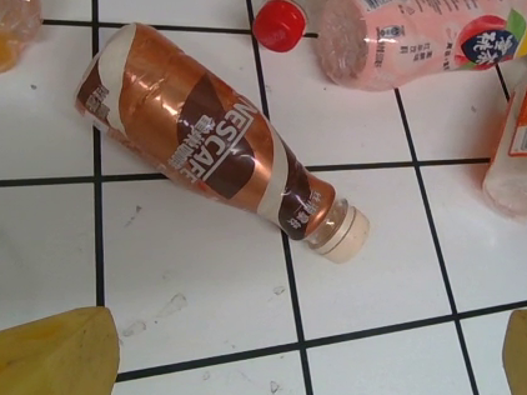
Q: If the robot pushed the red cap @ (279, 25) sideways toward the brown Nescafe bottle @ (146, 93), would it push to the right or left, as seen by the camera?
[a] right
[b] left
A: b
Q: Treated as a south-up map, would the red cap @ (279, 25) lie to the north of the brown Nescafe bottle @ (146, 93)?
[a] no
[b] yes
A: a
Q: To reach the brown Nescafe bottle @ (146, 93) starting at the red cap @ (279, 25), which would be the wrong way to move in the image, left or right?
[a] right
[b] left
A: a
Q: Reading the image line by line, starting at the top like a page of text, which of the brown Nescafe bottle @ (146, 93) or the red cap @ (279, 25) comes earlier?
[a] the red cap
[b] the brown Nescafe bottle
A: a
